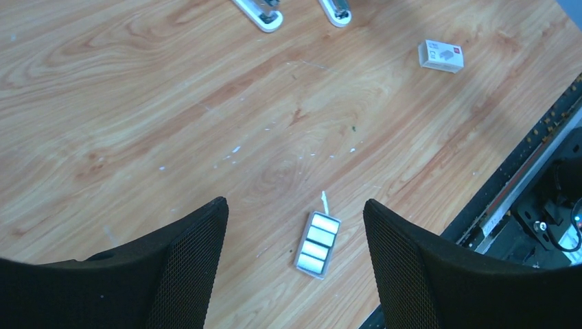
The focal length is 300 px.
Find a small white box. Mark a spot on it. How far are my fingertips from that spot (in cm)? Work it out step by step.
Where the fingertips would meet: pixel (294, 204), depth ≈ 14.9 cm
Small white box: pixel (439, 54), depth ≈ 37.0 cm
Ahead = object depth - fingertip depth = 37.0 - 14.9 = 22.1 cm
Right of the fingertips ≈ 18.1 cm
Down from the fingertips ≈ -16.1 cm
Total distance = √(ahead² + right² + down²) = √(22.1² + 18.1² + (-16.1)²) = 32.8 cm
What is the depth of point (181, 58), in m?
0.299
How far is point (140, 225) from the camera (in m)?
0.256
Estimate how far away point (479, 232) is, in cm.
35.0
